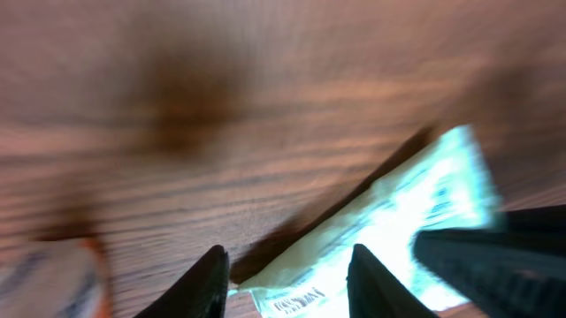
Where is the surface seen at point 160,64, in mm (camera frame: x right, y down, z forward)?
(-48, -37, 110)

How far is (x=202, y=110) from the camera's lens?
119mm

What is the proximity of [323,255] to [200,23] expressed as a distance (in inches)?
4.34

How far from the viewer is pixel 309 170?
0.140 metres

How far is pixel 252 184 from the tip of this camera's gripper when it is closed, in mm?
47

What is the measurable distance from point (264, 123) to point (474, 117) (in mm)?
117

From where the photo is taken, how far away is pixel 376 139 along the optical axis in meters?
0.144

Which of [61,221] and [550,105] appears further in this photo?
[550,105]

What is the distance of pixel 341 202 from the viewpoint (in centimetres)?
15.0

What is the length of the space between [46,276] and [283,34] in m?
0.123

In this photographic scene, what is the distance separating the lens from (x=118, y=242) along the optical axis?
0.413ft

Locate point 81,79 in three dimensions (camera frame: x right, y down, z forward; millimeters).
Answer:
(-75, -30, 105)

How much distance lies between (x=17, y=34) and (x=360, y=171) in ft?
0.483

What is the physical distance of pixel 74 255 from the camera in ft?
0.352

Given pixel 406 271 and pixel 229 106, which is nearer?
pixel 229 106

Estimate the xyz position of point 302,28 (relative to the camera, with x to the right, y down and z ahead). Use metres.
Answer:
(0.007, -0.055, 0.120)

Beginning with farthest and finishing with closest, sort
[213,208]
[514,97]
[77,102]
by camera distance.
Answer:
[514,97] → [213,208] → [77,102]

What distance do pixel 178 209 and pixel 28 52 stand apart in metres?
0.078

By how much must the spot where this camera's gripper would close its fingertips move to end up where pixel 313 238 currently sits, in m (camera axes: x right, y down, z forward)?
(0.015, 0.004, 0.044)

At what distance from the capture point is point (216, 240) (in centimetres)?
13.8

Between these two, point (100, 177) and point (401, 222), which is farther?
point (401, 222)

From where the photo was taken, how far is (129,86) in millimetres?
110

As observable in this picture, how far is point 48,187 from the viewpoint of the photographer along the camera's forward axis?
112 millimetres

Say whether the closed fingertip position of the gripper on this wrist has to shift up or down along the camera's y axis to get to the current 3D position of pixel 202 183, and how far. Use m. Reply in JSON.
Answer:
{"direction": "up", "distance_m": 0.023}

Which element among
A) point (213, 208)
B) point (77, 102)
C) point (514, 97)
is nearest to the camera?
point (77, 102)

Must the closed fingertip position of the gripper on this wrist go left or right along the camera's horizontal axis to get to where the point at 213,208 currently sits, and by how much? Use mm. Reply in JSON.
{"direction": "left", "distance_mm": 32}

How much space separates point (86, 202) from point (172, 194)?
34 millimetres
